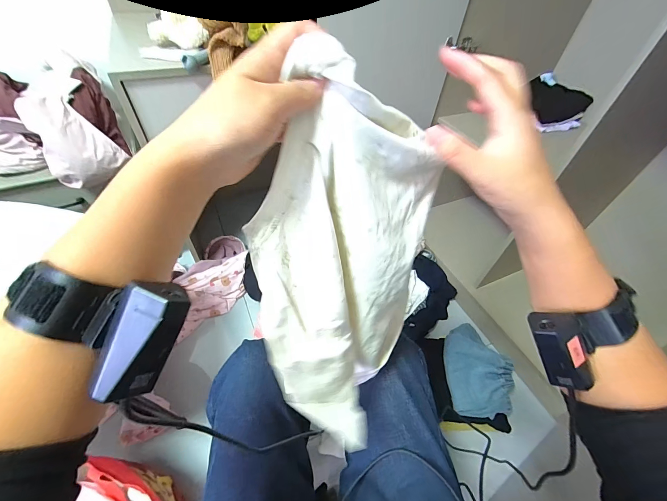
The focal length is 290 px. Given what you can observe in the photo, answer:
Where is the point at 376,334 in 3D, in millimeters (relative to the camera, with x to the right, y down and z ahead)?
(57, 110, 387)

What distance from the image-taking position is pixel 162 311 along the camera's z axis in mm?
164

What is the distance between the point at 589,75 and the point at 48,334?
156.3 cm

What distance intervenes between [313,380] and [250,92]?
10.58 inches

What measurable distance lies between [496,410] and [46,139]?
1411mm

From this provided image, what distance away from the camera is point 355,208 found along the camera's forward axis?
0.895 ft

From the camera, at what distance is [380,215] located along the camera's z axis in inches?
11.09

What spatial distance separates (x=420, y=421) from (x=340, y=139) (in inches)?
18.03

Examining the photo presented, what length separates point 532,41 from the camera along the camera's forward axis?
1.15 meters

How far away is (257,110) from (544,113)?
152.8 cm

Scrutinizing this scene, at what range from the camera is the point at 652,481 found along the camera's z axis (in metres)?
0.21

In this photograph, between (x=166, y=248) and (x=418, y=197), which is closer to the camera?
(x=166, y=248)

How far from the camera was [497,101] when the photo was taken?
0.22m

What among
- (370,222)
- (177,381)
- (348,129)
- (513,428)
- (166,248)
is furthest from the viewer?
(177,381)

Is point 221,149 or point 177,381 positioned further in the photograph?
point 177,381

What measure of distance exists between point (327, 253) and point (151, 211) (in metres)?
0.15

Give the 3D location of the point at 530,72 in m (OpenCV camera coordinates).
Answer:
(0.832, -0.749, 1.235)

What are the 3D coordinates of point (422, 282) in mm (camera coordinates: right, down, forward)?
(362, 128, 1186)

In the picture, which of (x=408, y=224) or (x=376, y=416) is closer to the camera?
(x=408, y=224)

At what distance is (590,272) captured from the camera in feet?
0.81

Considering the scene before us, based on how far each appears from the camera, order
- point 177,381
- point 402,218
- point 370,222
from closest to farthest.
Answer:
point 370,222
point 402,218
point 177,381

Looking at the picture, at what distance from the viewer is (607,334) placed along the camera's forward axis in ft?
0.81

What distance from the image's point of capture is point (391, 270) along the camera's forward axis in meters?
0.32
